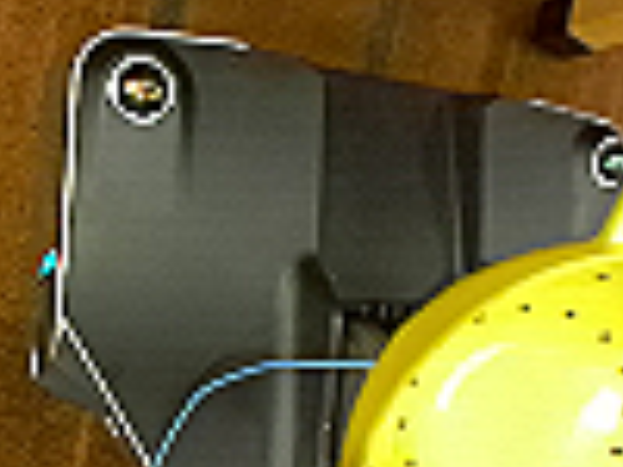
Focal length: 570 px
Operator: Depth check: which is nearer the camera, the surface at (277, 233) or the surface at (351, 127)?
Robot: The surface at (277, 233) is closest.
Operator: Camera-to-surface at (146, 345) range?
Robot: Estimated at 44.7 centimetres.
Operator: How far apart, point to point, are the surface at (233, 395) and the surface at (146, 258)?
Robot: Looks like 13.7 centimetres.
Operator: The surface at (277, 233) is how far from the surface at (109, 364)?
Robot: My estimate is 18.2 centimetres.
Operator: Distance from camera to the surface at (146, 258): does it exceed 20 centimetres?
Robot: yes
Operator: Say how far the surface at (351, 127) is from the surface at (252, 432).
Robot: Just about 32.0 centimetres.
